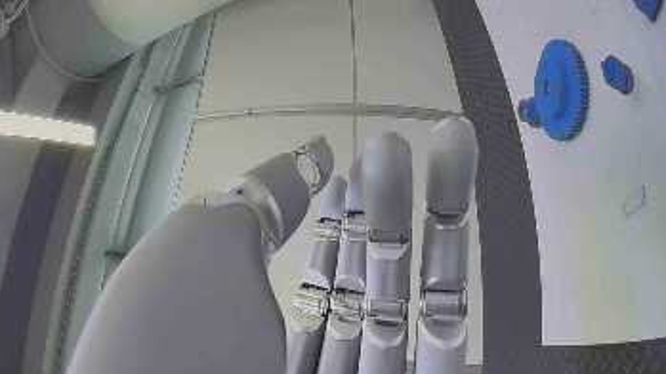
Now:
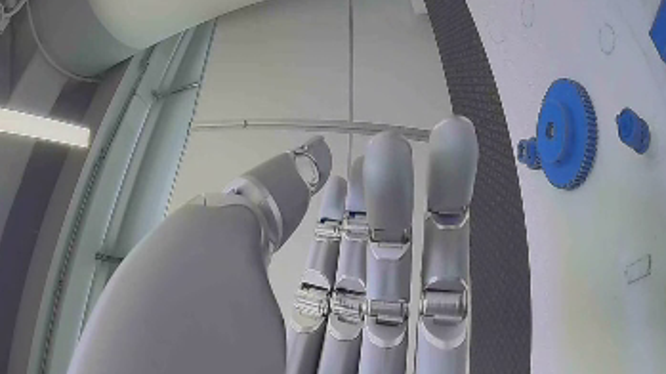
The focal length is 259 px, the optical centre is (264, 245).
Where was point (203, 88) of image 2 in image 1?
[206, 80]
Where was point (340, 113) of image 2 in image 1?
[344, 96]
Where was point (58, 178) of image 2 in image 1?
[65, 177]
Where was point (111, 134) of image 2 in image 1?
[116, 131]
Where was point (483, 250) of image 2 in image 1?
[491, 212]
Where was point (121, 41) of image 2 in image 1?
[121, 38]
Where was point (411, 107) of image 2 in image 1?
[414, 86]
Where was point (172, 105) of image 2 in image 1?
[175, 99]
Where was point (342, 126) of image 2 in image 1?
[347, 109]
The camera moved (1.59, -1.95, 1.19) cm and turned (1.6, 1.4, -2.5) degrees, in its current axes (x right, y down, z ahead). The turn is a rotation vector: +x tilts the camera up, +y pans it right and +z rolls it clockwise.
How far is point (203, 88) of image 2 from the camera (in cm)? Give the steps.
Match in image 1: (206, 80)
Lens distortion: too large to triangulate
Estimated depth ≈ 129.0 cm
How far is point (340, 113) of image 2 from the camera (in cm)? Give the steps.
Match in image 1: (344, 96)
Lens distortion: too large to triangulate
Estimated depth ≈ 99.4 cm
